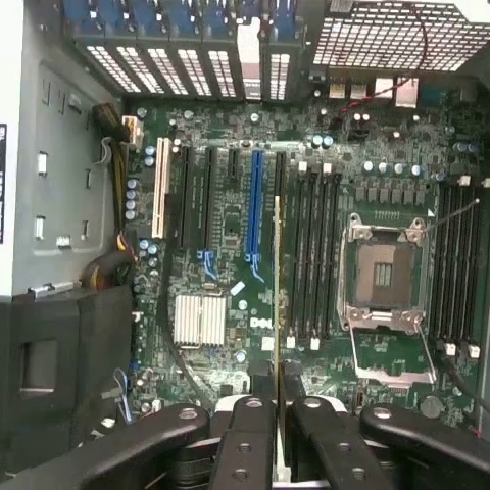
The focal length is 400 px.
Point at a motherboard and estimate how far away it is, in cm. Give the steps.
Location: (317, 227)
Opposite edges: (138, 247), (486, 259)
Apparent size = √((486 − 138)² + (259 − 247)²) = 348 px
Physical size ≈ 30.6 cm
Distance from the camera = focal length × physical size ÷ apparent size = 400 × 30.6 ÷ 348 = 35.2 cm
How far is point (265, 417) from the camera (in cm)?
10.2
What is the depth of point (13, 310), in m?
0.217
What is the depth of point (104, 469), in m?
0.077
